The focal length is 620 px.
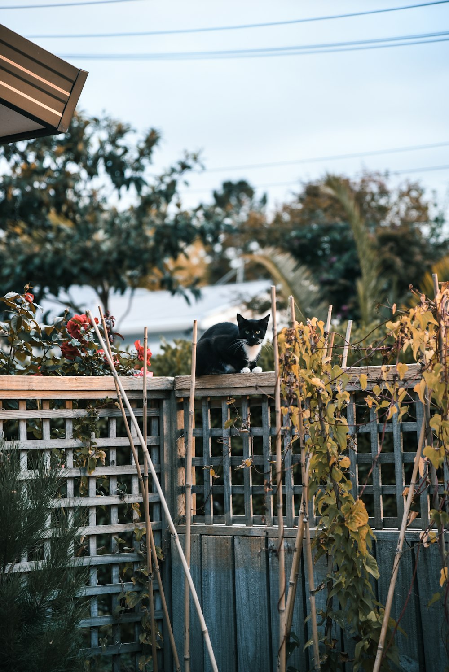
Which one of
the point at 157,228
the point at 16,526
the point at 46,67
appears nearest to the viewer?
the point at 16,526

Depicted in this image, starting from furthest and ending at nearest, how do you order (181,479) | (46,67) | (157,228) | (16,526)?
(157,228)
(181,479)
(46,67)
(16,526)

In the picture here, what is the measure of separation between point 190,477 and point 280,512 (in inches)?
18.5

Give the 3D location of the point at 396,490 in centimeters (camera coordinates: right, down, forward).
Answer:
(68, 61, 245)

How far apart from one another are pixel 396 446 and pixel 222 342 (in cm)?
108

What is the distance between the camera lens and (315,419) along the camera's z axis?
230cm

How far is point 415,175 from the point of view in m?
16.5

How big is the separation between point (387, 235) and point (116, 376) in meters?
11.4

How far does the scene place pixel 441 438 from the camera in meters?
1.93

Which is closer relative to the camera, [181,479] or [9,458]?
[9,458]

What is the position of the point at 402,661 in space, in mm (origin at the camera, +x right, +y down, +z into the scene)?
(678, 1240, 2369)

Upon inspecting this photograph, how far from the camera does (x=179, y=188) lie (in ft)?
23.9

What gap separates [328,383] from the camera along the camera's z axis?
2.22m

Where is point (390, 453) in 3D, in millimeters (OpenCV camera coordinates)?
(660, 466, 2473)

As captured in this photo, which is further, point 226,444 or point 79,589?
point 226,444

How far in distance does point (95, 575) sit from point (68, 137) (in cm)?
548

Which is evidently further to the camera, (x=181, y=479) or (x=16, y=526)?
(x=181, y=479)

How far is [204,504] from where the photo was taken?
3.00m

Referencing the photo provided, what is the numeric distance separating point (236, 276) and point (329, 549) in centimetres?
2522

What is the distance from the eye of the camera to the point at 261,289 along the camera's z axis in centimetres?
1562

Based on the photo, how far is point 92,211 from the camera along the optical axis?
727cm

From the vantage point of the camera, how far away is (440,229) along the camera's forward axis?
49.3ft

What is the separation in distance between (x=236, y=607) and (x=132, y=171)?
5.24 m
